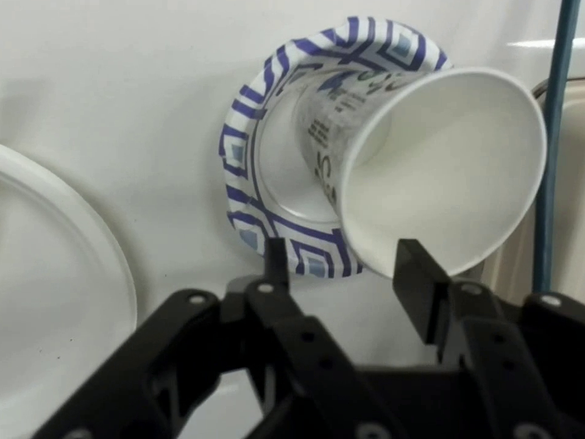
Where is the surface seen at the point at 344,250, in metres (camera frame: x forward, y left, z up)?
(0.294, -0.033, -0.020)

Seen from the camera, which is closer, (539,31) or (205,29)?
(205,29)

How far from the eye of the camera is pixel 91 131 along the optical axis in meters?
0.24

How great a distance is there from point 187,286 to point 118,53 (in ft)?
0.49

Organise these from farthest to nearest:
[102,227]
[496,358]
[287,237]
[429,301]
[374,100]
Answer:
[287,237] → [102,227] → [374,100] → [429,301] → [496,358]

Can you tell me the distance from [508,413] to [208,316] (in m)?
0.07

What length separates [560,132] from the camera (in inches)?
9.75

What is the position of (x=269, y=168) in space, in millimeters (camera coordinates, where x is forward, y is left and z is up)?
(278, 15, 32)

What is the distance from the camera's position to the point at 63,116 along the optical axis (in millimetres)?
233

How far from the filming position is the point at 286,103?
0.868 ft

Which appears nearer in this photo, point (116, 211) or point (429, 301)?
point (429, 301)

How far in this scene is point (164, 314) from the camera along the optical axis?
0.11 meters

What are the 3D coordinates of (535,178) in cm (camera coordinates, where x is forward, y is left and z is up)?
(19.3, -10.0, 1.7)

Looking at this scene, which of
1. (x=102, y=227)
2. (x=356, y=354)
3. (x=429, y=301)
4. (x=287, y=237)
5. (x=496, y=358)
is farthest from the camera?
(x=356, y=354)

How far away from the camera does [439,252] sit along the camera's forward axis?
0.668ft

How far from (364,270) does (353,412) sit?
0.26 meters

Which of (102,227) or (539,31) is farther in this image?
(539,31)

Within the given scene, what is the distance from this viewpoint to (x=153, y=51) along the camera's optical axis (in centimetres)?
23.3

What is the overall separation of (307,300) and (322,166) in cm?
14.7

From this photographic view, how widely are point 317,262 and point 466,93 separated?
0.14 m

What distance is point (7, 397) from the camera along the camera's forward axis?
0.29 m

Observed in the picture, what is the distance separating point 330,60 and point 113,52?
11.6cm

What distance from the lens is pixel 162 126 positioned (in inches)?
9.84
